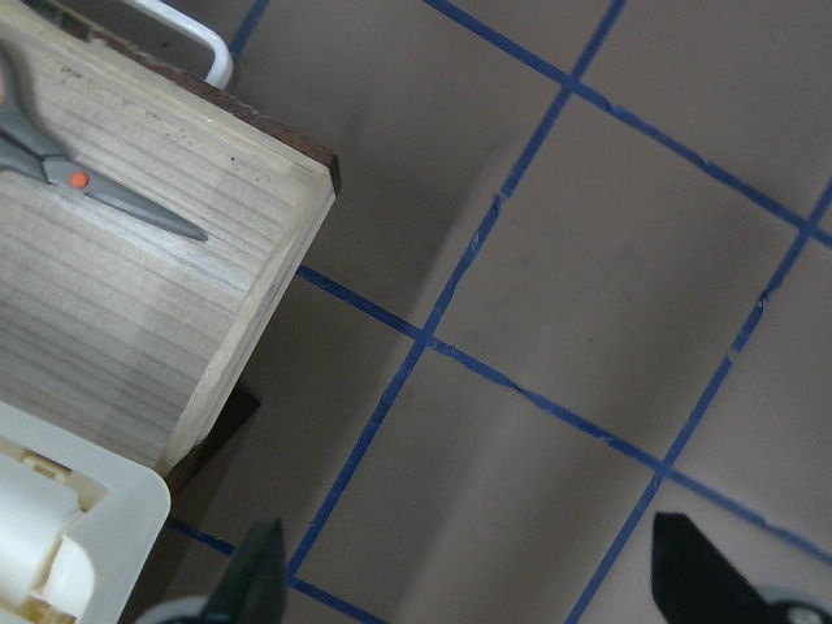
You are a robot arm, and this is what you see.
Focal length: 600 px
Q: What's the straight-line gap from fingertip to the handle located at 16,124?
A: Straight-line range from the fingertips to the handle located at 16,124: 36.5 cm.
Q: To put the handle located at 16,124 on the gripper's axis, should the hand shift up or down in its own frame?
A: For pointing at the handle located at 16,124, the required vertical shift in the gripper frame is up.
